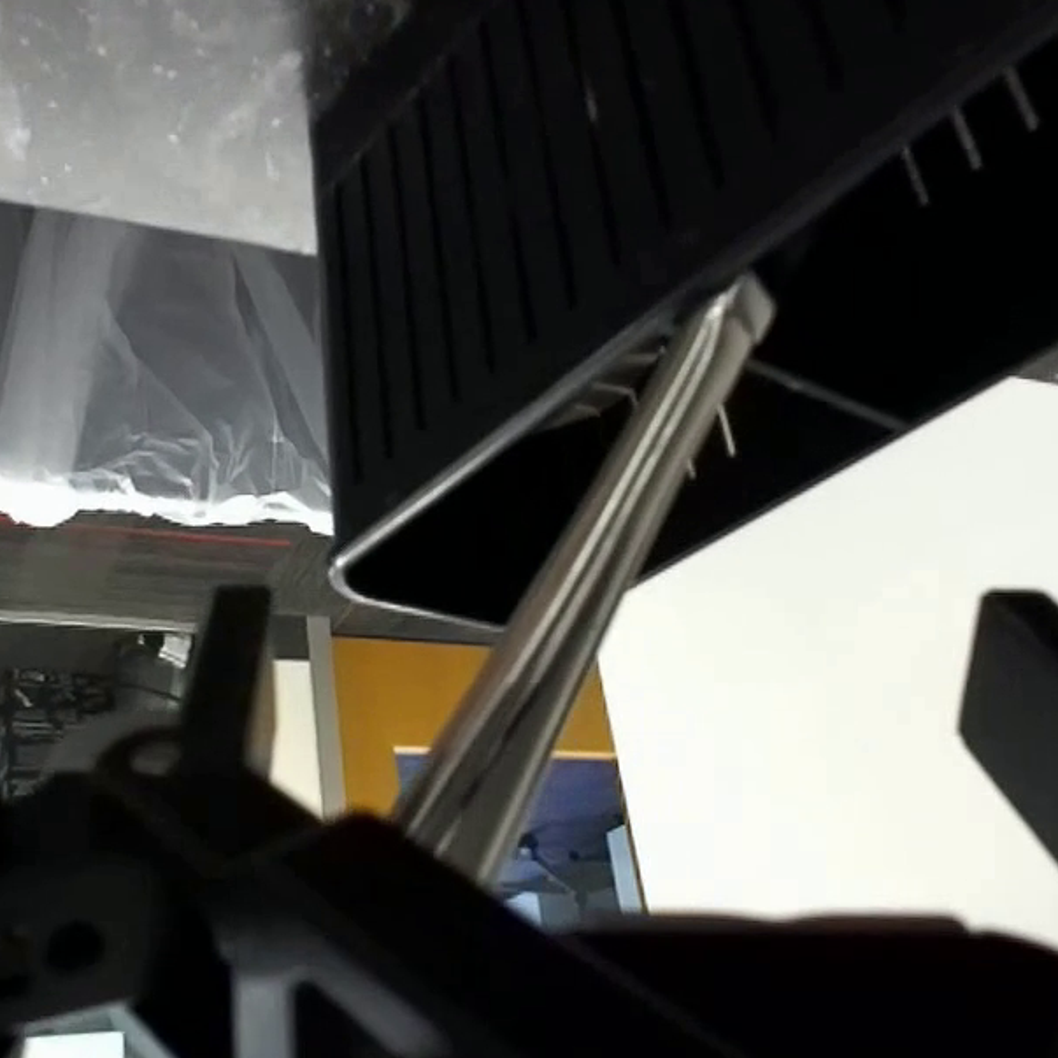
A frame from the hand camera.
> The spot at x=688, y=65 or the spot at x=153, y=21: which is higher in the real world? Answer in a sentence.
It's the spot at x=688, y=65.
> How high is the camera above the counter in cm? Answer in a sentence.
The camera is at 22.3 cm.
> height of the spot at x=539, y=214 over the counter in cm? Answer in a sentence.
Its height is 8.0 cm.
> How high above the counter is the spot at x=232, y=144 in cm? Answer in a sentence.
It's 0.0 cm up.
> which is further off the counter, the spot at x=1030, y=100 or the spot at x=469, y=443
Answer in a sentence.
It's the spot at x=469, y=443.
